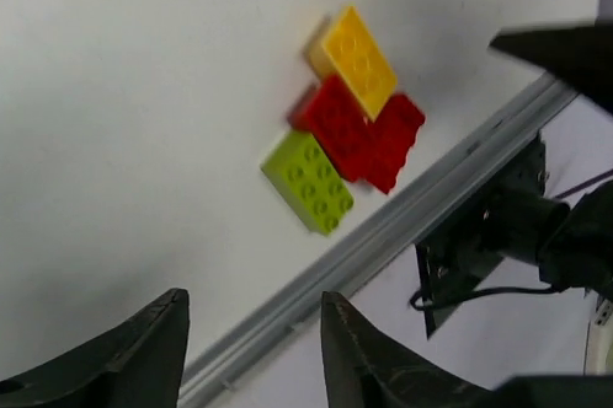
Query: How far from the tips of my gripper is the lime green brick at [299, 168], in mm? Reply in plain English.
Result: Roughly 147 mm.
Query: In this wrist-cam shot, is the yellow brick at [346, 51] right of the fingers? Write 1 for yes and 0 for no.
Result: 1
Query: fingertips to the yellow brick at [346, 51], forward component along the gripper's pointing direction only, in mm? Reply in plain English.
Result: Approx. 180 mm.
